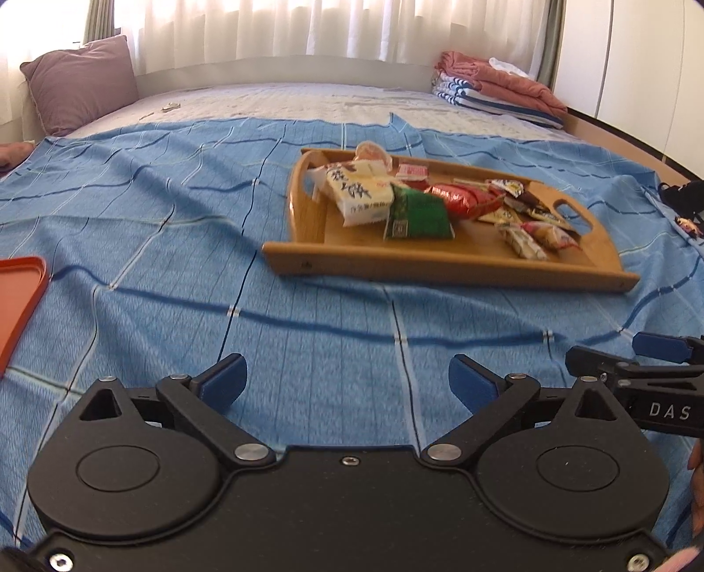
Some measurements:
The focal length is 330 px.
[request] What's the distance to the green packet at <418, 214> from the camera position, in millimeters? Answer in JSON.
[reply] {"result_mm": 276}
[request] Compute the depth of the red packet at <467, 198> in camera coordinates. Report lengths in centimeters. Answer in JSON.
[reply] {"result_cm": 28.2}
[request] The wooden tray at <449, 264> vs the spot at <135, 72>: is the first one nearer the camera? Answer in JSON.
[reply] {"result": true}
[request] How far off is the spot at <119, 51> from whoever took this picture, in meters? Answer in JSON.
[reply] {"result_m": 0.964}
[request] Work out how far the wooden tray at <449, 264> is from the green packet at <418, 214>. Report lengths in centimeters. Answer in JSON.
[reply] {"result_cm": 6.1}
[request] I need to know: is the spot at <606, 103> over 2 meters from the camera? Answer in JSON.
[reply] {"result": false}
